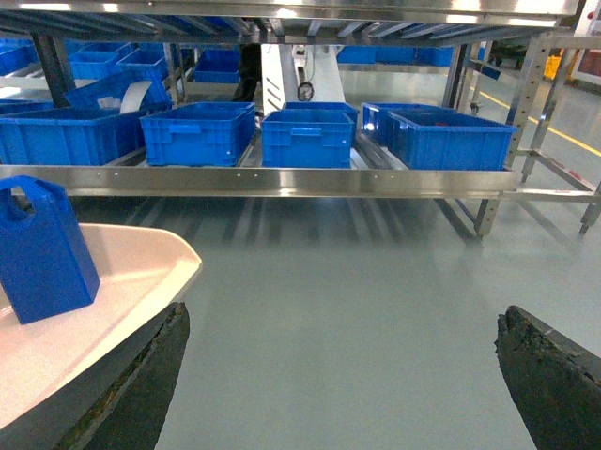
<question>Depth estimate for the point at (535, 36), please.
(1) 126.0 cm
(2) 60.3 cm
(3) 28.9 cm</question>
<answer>1</answer>
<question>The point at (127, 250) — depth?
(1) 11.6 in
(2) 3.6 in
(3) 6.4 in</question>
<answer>1</answer>
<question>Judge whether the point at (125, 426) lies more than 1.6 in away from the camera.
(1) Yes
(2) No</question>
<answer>1</answer>
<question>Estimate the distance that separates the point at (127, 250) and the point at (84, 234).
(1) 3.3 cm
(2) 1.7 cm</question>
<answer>1</answer>
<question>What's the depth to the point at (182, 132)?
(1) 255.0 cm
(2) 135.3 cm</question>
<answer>2</answer>
